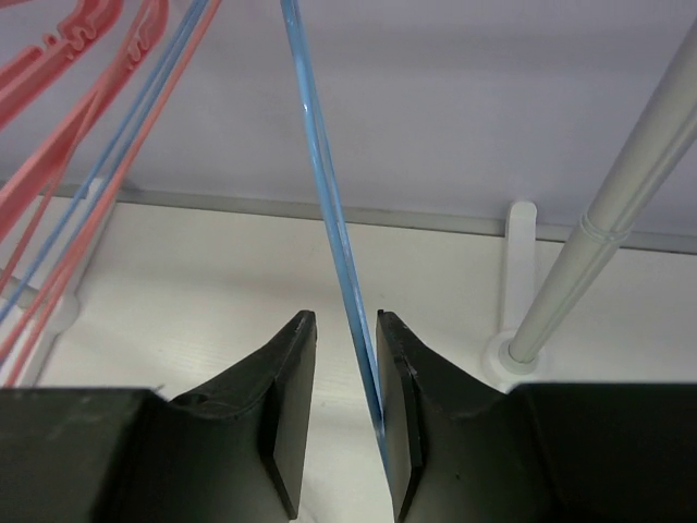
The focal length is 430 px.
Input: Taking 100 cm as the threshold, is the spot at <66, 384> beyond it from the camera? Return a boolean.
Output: False
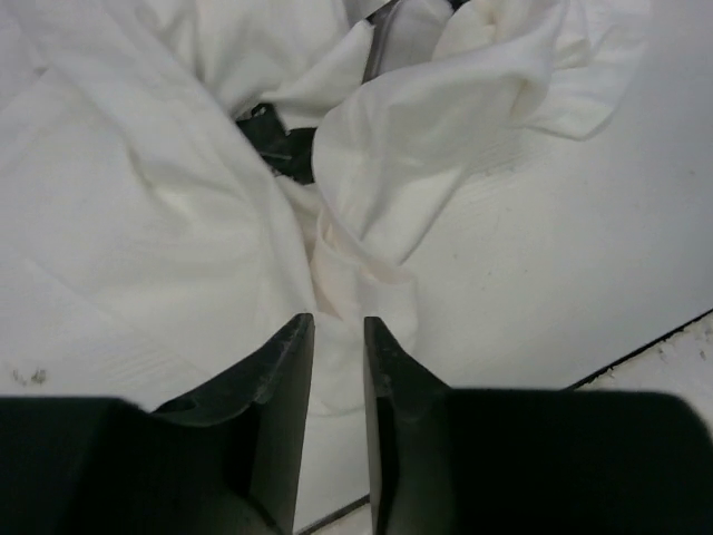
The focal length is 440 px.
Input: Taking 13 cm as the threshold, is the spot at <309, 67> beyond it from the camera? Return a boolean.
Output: True
